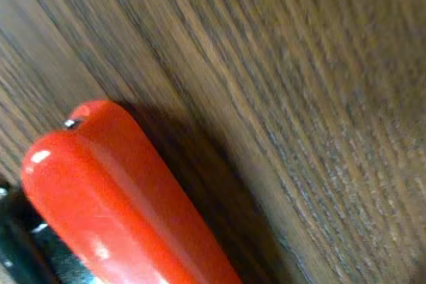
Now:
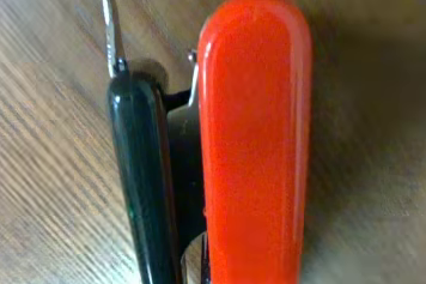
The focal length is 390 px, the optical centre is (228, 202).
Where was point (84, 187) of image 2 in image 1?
hidden
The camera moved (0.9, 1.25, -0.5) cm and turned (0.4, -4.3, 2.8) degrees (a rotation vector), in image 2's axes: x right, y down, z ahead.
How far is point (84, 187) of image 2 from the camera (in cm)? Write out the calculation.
In image 1: hidden, so can't triangulate
Estimated depth ≈ 9.5 cm
